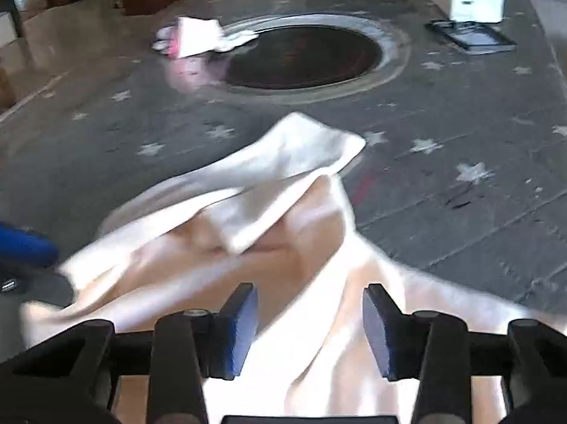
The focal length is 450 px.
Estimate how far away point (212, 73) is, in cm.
52.3
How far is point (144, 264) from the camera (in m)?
0.271
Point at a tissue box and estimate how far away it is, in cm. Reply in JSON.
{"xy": [465, 5], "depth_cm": 60.5}
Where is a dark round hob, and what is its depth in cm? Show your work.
Pixel: (287, 57)
Edge pixels: (229, 62), (380, 50)
Apparent size = sqrt((380 - 229)**2 + (62 - 50)**2) = 151 px
Real size ~ 19.3 cm
Depth = focal length * real size / apparent size = 450 * 19.3 / 151 = 57.5 cm
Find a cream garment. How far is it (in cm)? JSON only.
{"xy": [267, 215], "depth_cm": 26.4}
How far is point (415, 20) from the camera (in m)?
0.641
